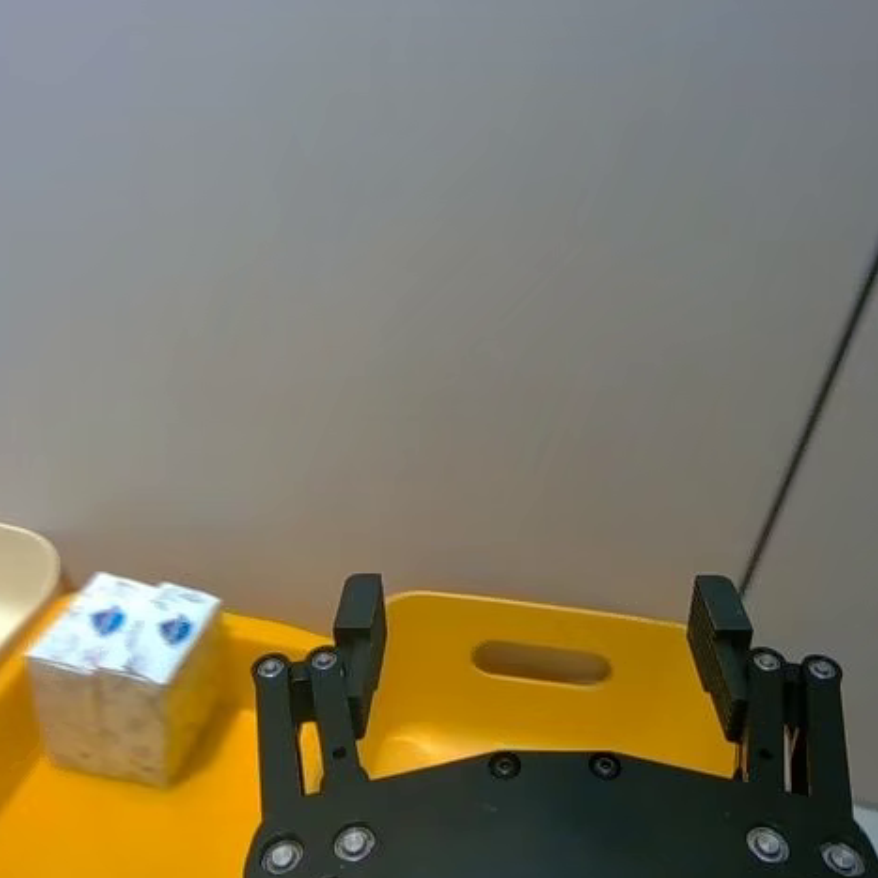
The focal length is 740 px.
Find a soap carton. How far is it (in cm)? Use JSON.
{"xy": [158, 677], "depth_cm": 35.8}
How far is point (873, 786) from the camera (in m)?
0.451
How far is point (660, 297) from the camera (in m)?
0.305
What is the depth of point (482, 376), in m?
0.342
